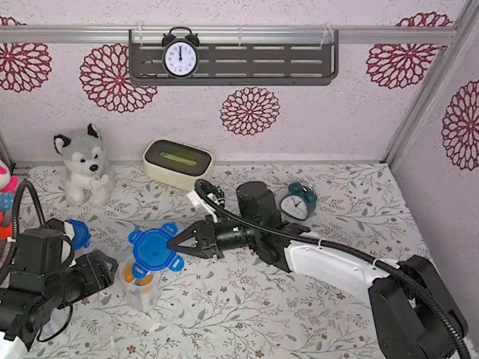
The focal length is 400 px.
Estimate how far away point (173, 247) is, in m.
0.792
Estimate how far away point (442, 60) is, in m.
0.995
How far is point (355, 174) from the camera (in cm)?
122.5
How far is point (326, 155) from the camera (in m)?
1.279
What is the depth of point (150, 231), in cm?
81.4
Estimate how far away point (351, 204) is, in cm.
114.9
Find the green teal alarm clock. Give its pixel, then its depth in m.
(298, 203), 1.075 m
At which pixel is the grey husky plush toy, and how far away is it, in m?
(86, 157), 1.007 m
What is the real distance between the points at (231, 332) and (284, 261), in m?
0.306
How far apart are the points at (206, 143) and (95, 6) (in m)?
0.494
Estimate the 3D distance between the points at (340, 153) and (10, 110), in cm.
99.9
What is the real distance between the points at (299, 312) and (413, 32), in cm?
71.8
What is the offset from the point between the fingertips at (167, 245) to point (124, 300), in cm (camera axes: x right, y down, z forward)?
-10.7, 14.5, 14.2
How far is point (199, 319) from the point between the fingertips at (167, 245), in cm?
23.2
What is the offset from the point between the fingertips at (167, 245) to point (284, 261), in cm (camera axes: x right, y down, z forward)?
20.0, 1.3, -12.9
